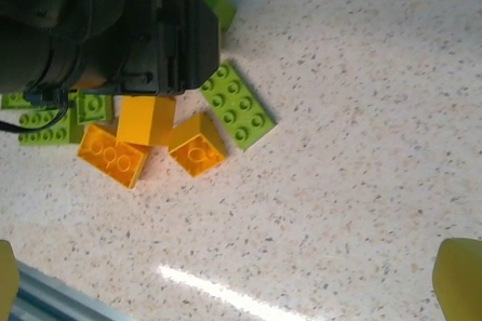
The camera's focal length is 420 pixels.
**If you tore the picture into two strips with a vertical tear separating the green lego located at column 245, row 120 from the orange lego located at column 121, row 160, which strip would the orange lego located at column 121, row 160 be on, the right or left strip?**
Left.

**Excluding the object nearer the left edge of the view, which one remains, the green lego located at column 245, row 120 or the orange lego located at column 121, row 160?**
The green lego.

